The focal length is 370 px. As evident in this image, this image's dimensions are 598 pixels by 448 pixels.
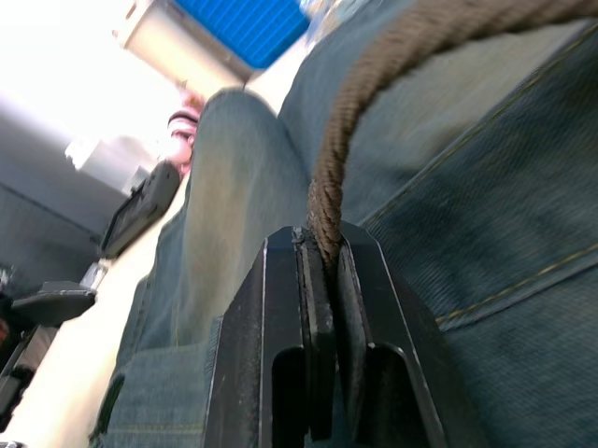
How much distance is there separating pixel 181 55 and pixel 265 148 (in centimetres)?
42.4

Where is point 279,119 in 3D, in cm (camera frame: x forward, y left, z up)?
(25.5, 1.2, 7.1)

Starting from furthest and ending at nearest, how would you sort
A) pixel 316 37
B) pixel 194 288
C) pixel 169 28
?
1. pixel 169 28
2. pixel 316 37
3. pixel 194 288

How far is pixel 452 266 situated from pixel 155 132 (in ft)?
2.632

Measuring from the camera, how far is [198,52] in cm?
54.7

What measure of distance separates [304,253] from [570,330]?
5.6 cm

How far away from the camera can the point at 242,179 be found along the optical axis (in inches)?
8.08

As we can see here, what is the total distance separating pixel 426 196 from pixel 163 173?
0.508 metres

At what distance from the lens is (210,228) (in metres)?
0.216

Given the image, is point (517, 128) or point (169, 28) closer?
point (517, 128)

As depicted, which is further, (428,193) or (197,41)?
(197,41)

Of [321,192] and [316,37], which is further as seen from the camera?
[316,37]

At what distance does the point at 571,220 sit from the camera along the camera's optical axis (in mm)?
79

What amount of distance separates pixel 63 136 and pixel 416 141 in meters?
0.959

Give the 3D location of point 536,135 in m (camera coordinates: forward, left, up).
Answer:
(0.086, -0.057, 0.021)

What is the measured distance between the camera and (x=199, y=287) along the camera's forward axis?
0.209m

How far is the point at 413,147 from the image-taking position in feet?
0.401

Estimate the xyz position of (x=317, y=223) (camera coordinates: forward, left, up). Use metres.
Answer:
(0.077, -0.004, 0.000)

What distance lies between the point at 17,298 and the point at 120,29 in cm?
46.0

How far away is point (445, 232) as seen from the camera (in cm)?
9.8

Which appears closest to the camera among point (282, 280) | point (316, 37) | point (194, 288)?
point (282, 280)

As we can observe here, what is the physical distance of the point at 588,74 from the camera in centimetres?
8.0

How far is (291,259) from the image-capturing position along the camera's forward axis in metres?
0.070
